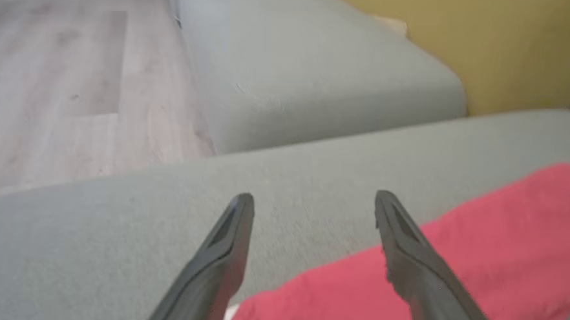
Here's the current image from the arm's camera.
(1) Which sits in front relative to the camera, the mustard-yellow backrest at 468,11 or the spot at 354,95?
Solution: the spot at 354,95
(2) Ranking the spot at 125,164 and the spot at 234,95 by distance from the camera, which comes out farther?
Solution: the spot at 125,164
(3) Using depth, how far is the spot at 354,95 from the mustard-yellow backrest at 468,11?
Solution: about 0.403 m
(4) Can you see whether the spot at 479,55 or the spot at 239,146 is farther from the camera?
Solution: the spot at 479,55
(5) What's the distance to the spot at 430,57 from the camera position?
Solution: about 0.768 m
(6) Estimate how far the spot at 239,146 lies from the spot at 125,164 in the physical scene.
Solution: about 0.468 m
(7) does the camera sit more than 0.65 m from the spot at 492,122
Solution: nope
